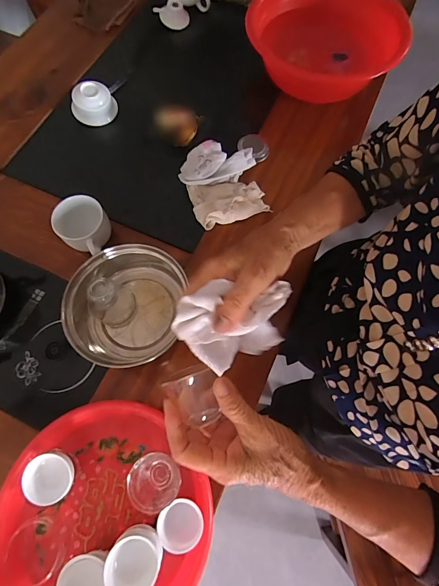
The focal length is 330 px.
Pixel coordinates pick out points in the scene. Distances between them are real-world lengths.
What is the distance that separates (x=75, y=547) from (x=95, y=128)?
0.67 meters

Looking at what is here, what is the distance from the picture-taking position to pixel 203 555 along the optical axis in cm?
40.4

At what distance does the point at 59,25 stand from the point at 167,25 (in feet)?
0.75

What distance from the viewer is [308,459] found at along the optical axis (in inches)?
11.00

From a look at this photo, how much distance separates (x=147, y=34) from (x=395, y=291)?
78.0 cm

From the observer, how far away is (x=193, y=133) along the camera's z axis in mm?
609

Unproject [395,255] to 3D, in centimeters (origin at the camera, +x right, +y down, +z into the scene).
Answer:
(15.7, -3.4, 28.7)

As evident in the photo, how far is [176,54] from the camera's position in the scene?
2.437ft

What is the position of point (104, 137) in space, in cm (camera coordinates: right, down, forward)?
(-22.9, -30.9, 65.1)

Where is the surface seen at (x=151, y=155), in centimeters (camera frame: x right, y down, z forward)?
(-12.7, -25.9, 61.2)

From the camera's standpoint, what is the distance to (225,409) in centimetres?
28.3

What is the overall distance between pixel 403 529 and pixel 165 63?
0.89 m

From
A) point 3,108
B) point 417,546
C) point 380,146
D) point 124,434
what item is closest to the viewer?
point 417,546

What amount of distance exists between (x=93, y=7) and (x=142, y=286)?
0.67 meters

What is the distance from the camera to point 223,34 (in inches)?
30.02

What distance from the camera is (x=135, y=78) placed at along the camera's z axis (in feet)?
2.27

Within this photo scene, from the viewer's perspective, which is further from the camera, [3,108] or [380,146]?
[3,108]

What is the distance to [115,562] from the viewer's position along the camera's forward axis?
1.205 feet

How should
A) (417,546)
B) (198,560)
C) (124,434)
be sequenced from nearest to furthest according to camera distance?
1. (417,546)
2. (198,560)
3. (124,434)

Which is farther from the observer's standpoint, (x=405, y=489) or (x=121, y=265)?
(x=121, y=265)

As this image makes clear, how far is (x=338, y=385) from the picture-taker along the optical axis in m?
0.40

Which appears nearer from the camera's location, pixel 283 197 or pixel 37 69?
pixel 283 197

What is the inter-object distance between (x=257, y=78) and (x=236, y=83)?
43 millimetres
